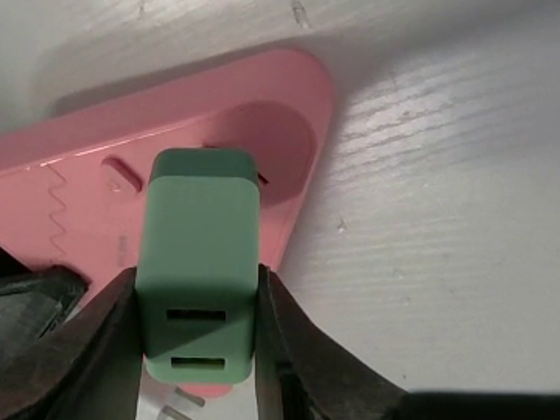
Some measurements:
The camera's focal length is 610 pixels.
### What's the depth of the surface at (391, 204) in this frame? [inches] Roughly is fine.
8in

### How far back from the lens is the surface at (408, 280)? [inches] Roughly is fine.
9in

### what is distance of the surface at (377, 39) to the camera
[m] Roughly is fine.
0.18m

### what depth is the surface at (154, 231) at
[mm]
131mm

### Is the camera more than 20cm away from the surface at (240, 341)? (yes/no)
No

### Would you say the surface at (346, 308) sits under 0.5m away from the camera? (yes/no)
Yes

